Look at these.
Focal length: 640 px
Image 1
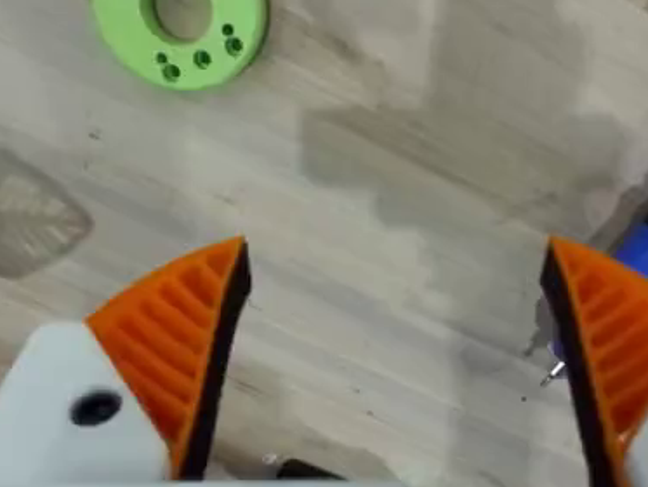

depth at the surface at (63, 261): 0.44 meters.
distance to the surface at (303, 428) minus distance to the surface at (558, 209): 0.09 meters.
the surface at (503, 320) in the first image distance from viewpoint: 0.42 meters.
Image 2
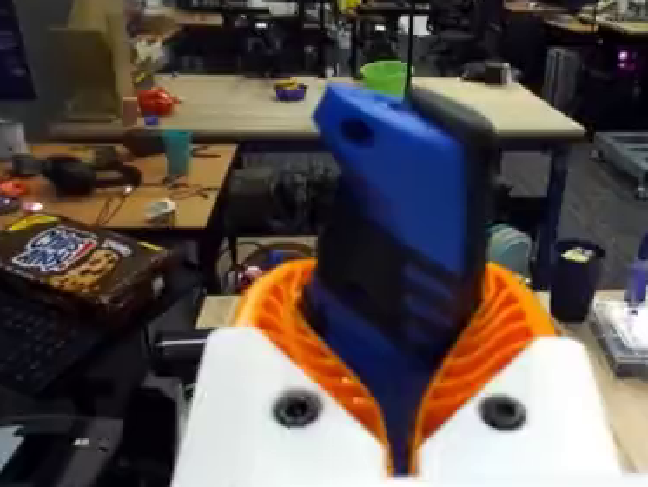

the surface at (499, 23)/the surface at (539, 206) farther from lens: The surface at (499, 23).
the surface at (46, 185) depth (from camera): 1.67 meters.
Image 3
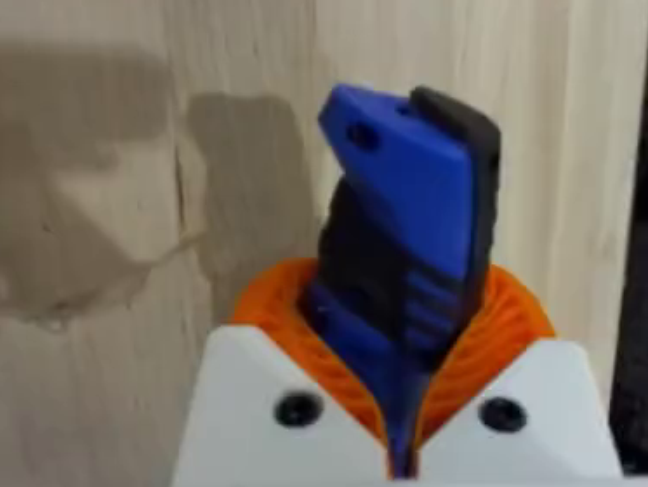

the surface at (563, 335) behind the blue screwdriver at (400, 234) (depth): 0.25 meters.
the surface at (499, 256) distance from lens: 0.35 meters.
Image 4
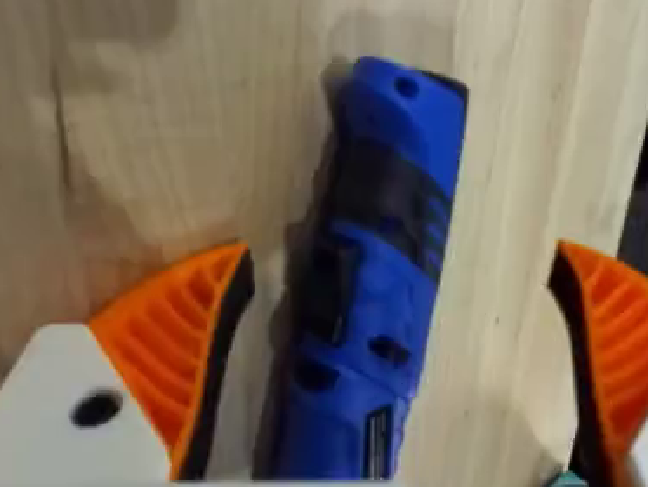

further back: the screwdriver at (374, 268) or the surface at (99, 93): The screwdriver at (374, 268).
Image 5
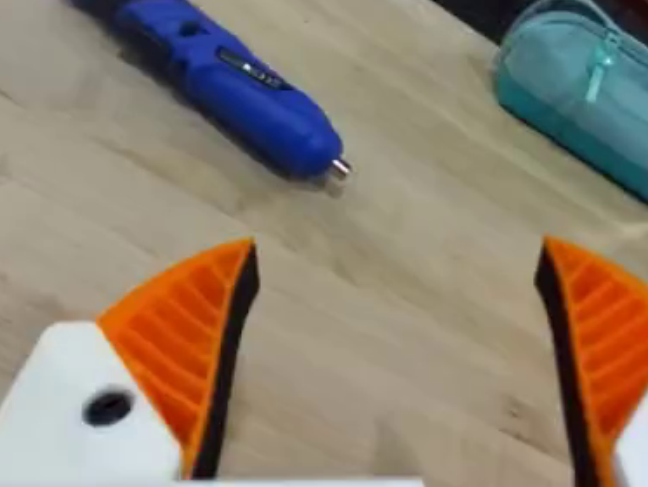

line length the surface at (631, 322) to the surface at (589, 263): 0.02 meters.
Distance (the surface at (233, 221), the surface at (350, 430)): 0.12 meters.
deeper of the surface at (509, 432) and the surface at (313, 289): The surface at (509, 432).
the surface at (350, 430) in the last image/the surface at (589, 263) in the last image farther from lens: The surface at (350, 430) in the last image.
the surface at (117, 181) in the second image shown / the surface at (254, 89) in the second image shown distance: 1.17 meters.
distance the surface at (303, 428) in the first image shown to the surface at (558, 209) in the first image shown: 0.24 meters.
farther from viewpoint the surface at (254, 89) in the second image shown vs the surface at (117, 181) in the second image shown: The surface at (254, 89) in the second image shown.
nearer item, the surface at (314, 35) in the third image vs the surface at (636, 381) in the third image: The surface at (314, 35) in the third image.
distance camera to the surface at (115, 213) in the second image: 1.52 meters.
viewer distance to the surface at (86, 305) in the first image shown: 0.45 meters.
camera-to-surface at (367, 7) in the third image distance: 0.26 meters.
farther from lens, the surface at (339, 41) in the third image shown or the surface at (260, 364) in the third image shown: The surface at (339, 41) in the third image shown.
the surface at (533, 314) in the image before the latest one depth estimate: 0.35 meters.
